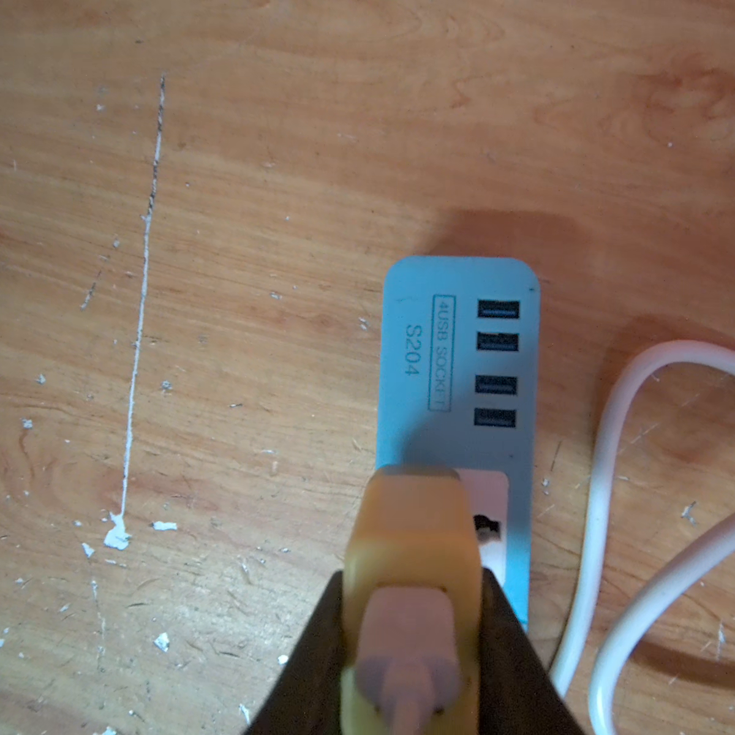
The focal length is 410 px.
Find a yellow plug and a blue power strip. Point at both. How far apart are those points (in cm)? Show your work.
Yellow plug: pixel (411, 544), depth: about 7.7 cm
Blue power strip: pixel (460, 312), depth: about 12.8 cm
Difference across the image: about 4.8 cm
Depth difference = 12.8 - 7.7 = 5.1 cm
Distance = sqrt(difference across the image^2 + depth difference^2) = sqrt(4.8^2 + 5.1^2) = 7.0 cm
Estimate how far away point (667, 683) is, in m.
0.151
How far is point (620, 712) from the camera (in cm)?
15.2
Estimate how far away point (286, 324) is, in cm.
16.5
